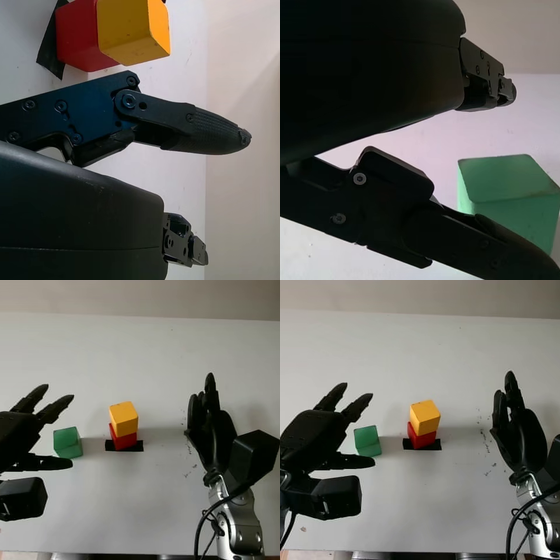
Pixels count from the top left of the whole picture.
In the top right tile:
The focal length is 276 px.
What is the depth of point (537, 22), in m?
0.511
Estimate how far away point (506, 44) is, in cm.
53.7
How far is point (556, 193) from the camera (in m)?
0.135
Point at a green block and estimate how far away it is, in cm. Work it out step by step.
Position in the image: (511, 197)
Endpoints: (457, 164), (558, 214)
Span in the image = sqrt((558 - 457)^2 + (214 - 164)^2) = 113 px
Actual span ≈ 6.0 cm
Distance from the camera = focal length * actual span / span in the image = 276 * 6.0 / 113 = 14.7 cm
